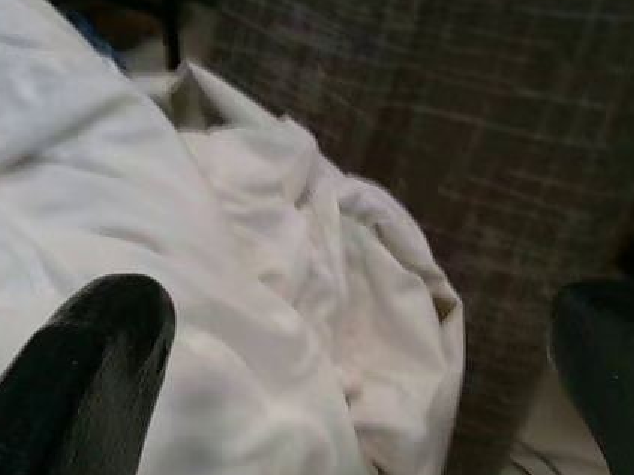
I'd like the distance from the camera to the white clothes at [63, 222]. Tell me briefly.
About 21.8 cm from the camera.
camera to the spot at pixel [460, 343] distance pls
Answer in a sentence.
Its depth is about 23.4 cm.
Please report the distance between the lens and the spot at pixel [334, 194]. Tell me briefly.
26.3 cm, roughly.
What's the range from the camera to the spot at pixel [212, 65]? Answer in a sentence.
I'd estimate 51.3 cm.
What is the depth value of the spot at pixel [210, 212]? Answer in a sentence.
I'd say 23.5 cm.
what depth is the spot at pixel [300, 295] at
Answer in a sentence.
It's roughly 22.8 cm from the lens.
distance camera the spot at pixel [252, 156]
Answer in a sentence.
Its depth is about 26.5 cm.
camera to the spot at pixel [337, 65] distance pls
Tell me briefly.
Maybe 45.8 cm.
